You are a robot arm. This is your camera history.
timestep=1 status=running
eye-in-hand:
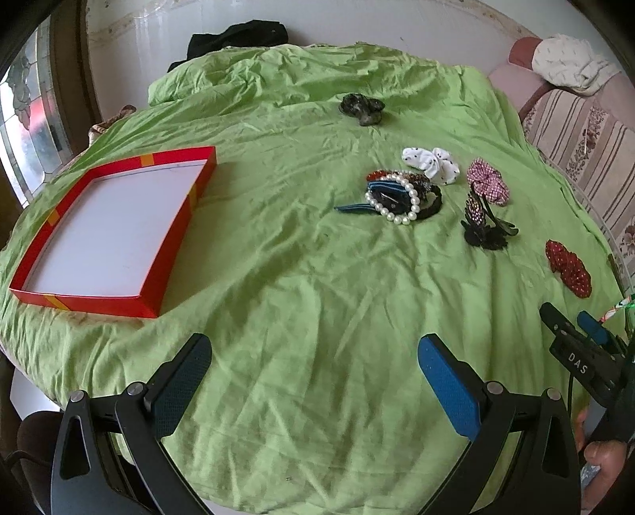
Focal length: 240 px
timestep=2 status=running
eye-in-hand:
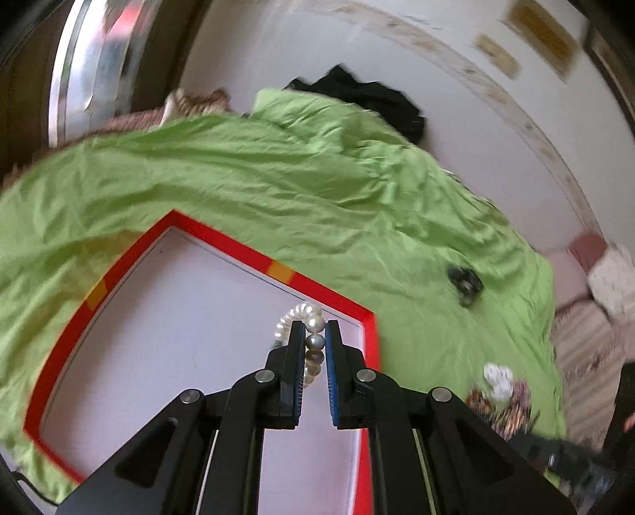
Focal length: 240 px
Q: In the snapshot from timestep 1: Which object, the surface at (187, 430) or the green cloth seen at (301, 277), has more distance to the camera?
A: the green cloth seen at (301, 277)
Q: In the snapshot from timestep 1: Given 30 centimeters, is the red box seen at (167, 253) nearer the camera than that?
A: yes
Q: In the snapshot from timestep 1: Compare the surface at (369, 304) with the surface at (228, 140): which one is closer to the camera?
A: the surface at (369, 304)
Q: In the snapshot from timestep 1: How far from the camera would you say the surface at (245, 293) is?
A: 17.5 centimeters
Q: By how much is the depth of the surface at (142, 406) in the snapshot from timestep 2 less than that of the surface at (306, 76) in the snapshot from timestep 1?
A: 35.5 centimeters
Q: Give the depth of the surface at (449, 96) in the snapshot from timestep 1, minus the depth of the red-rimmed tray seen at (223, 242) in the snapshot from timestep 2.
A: 22.0 centimeters
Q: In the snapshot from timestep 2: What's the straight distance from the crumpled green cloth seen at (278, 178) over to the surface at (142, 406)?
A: 39.5 centimeters
